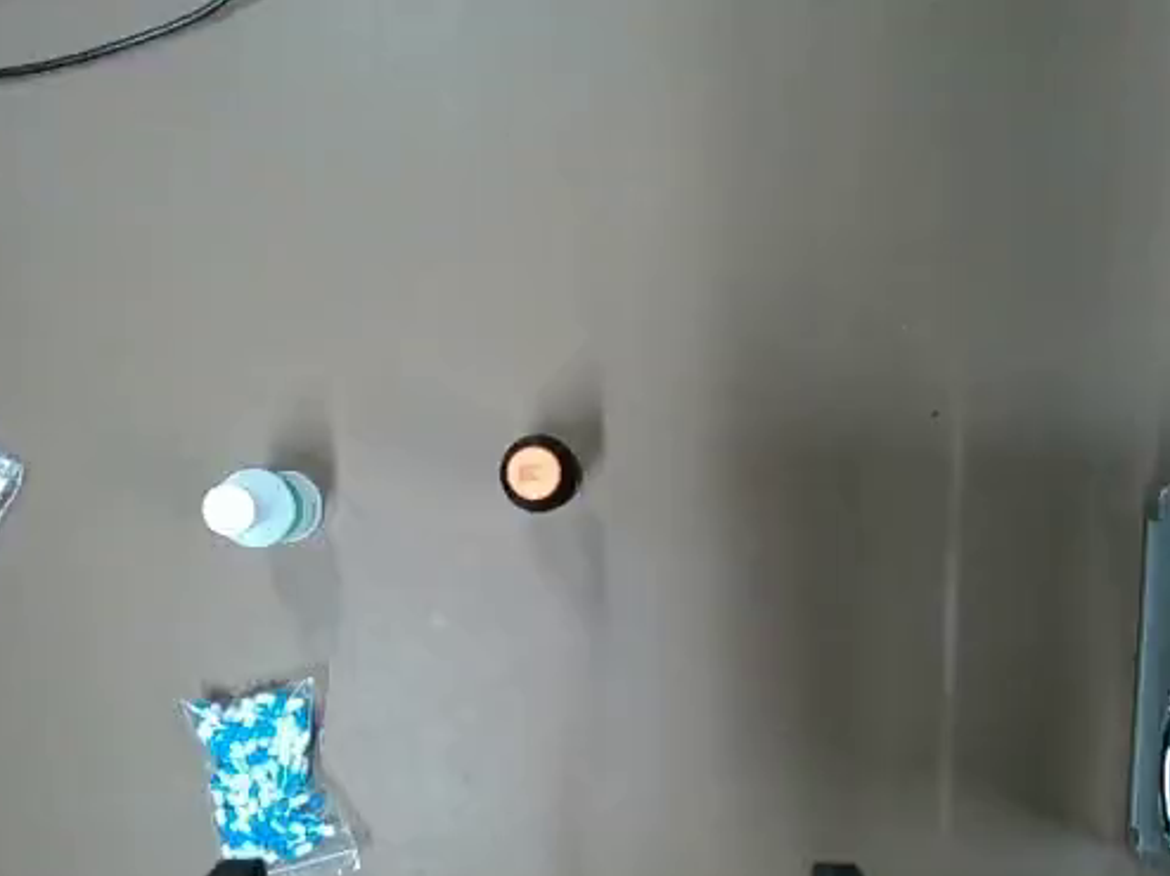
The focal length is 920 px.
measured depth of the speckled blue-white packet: 61.6cm.
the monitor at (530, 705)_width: No monitor visible.
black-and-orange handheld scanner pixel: No black-and-orange handheld scanner visible.
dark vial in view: Yes.
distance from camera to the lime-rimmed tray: No lime-rimmed tray in this image.
